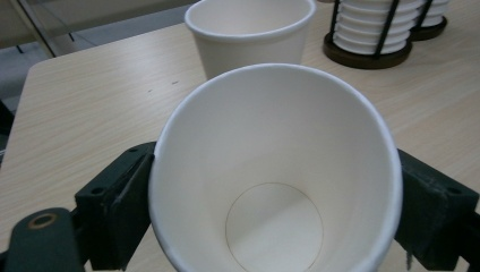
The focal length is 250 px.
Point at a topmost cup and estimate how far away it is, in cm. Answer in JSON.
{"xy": [229, 20], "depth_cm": 20.1}
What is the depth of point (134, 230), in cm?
7.2
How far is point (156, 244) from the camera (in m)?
0.16
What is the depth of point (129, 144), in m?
0.23
